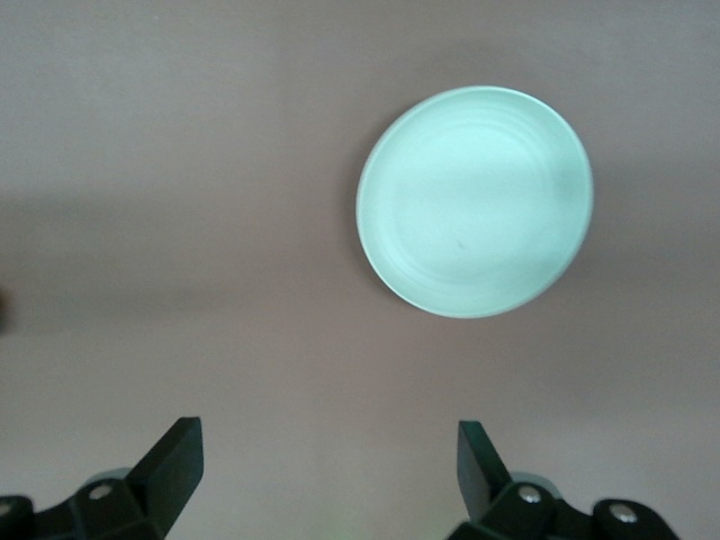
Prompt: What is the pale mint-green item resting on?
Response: It is resting on a plain greyish surface.

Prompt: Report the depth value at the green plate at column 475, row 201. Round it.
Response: 44 cm

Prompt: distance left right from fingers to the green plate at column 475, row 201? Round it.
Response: Right by 13 cm

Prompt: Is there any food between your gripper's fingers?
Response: No, there is nothing between my gripper's fingers.

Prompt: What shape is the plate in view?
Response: The plate is round.

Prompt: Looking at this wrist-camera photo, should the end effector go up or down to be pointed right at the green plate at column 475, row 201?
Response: Up

